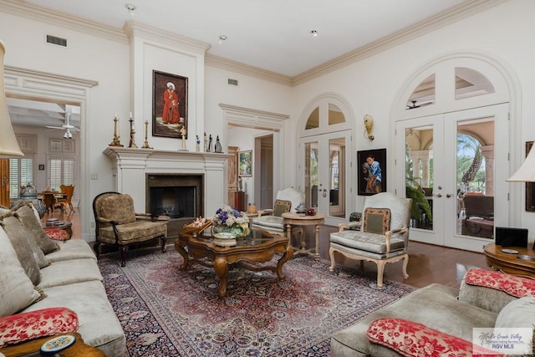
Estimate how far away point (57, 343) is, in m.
1.082
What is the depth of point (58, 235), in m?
3.264
